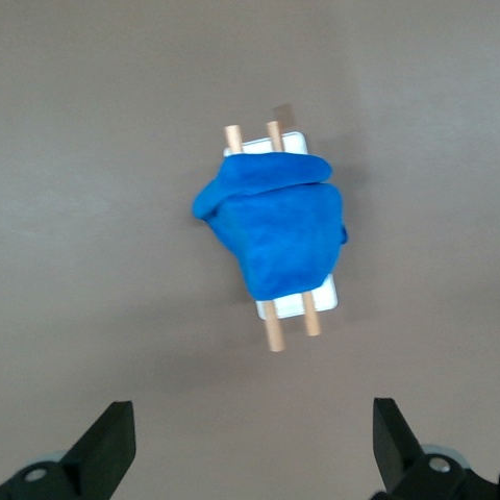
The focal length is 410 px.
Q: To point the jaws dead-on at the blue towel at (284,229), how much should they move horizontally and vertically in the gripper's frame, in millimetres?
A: right 13 millimetres, up 65 millimetres
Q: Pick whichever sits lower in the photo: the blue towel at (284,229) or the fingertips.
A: the fingertips
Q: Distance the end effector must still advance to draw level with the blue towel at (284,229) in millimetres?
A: 263 millimetres
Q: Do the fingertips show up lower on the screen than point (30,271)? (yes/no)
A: yes
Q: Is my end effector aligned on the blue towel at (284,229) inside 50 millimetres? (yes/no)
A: no
